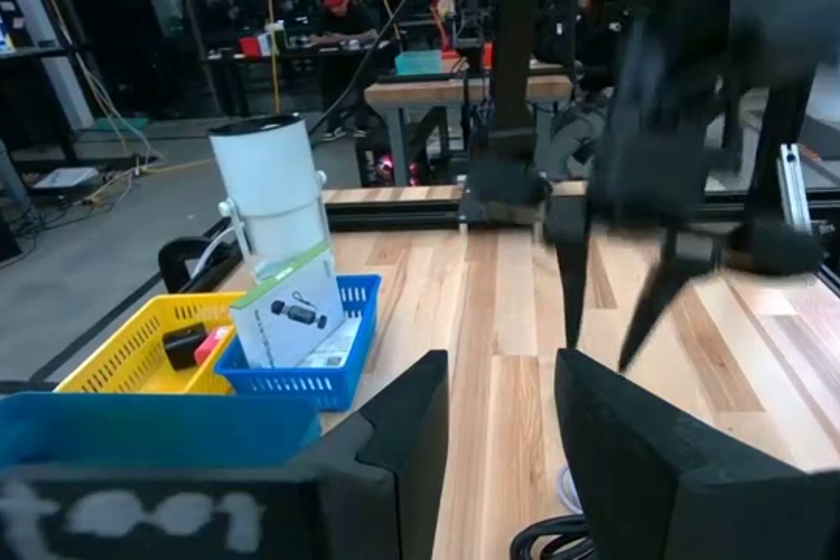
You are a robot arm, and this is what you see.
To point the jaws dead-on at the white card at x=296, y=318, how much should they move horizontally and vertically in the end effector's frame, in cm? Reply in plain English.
The gripper should go 16 centimetres left and 13 centimetres down.
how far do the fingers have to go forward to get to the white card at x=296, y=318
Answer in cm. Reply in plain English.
32 centimetres.
